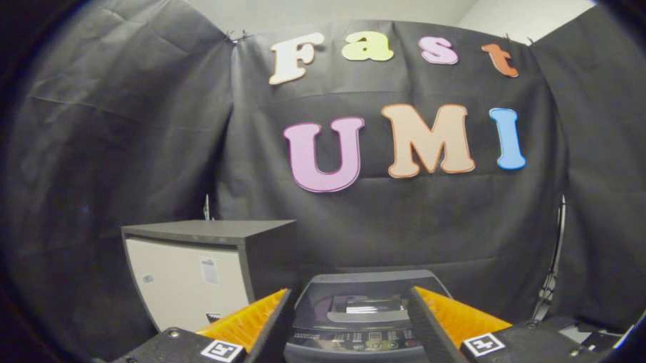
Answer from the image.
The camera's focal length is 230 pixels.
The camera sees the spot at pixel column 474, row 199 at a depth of 61.1 centimeters.
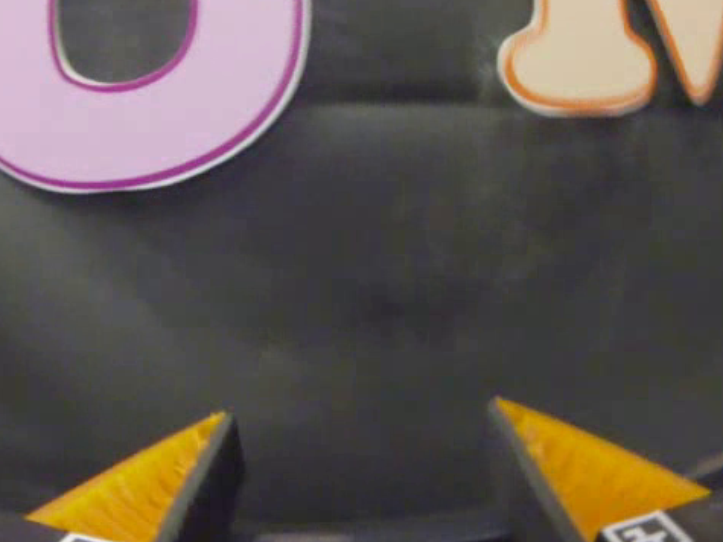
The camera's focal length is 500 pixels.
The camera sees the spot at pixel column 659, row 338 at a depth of 35.0 centimeters.
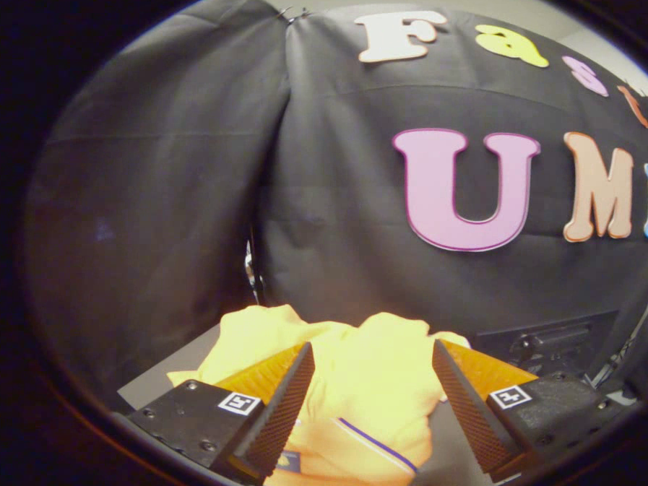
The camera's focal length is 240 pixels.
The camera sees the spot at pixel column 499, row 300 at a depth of 44.4 centimeters.
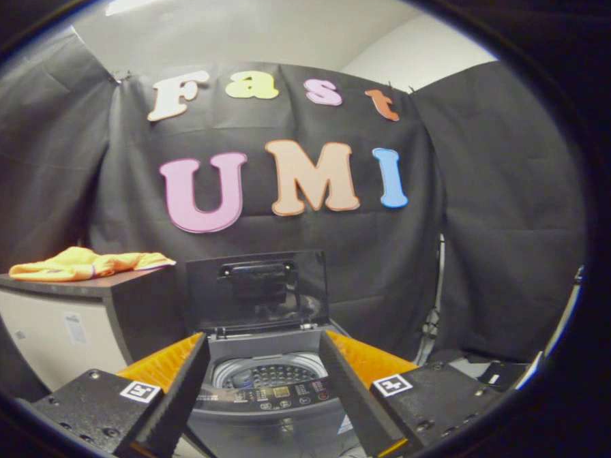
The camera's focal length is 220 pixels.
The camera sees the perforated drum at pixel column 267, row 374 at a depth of 43.8 centimeters.
